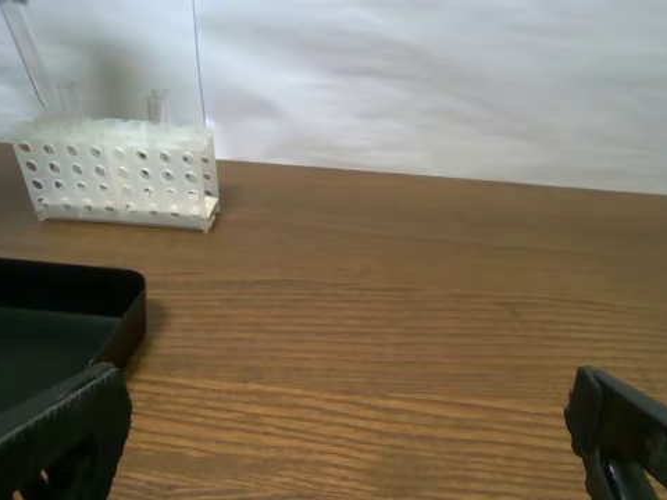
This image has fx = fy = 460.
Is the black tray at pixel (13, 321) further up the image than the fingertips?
Yes.
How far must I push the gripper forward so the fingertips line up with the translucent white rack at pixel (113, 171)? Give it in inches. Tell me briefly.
About 14 inches, forward only.
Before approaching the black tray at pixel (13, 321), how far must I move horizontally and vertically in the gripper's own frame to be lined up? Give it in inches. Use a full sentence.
Move the gripper 10 inches to the left and 5 inches down.
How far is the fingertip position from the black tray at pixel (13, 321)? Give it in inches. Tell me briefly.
Looks like 14 inches.
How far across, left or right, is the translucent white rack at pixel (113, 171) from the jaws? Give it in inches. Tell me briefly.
From here, 9 inches to the left.
